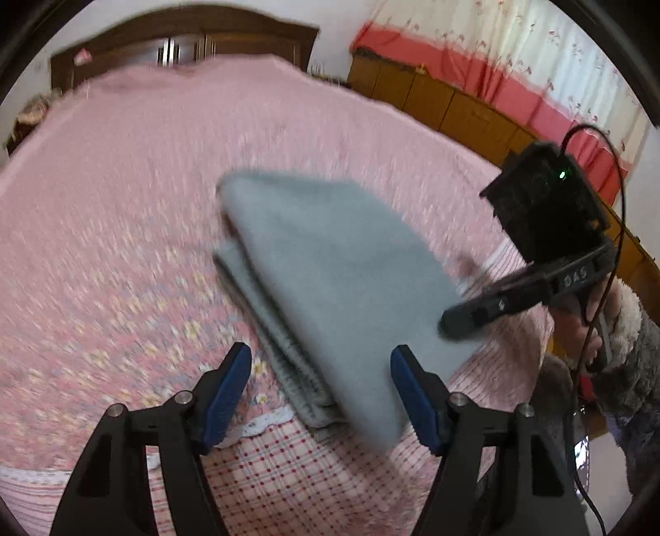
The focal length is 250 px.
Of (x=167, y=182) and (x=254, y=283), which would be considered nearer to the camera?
(x=254, y=283)

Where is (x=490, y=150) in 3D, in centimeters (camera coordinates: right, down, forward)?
(109.2, -83.5, 118.7)

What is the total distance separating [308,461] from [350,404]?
4.1 centimetres

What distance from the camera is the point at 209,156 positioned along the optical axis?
0.272 meters

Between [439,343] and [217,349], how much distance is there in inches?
5.50

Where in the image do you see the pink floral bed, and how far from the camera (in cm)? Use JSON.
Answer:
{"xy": [124, 206], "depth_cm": 18.9}

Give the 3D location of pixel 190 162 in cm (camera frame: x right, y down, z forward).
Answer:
(-16.0, -14.5, 25.7)

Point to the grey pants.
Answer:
(330,280)

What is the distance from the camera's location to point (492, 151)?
1.182 metres

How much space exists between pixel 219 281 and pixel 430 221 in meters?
0.243

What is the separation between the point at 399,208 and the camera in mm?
275

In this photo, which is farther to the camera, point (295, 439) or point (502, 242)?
point (502, 242)

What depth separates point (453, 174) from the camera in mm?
427

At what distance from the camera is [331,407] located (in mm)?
116

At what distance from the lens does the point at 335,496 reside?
0.095 m

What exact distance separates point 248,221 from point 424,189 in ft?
0.917

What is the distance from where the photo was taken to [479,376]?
0.167m

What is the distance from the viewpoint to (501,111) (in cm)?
100.5
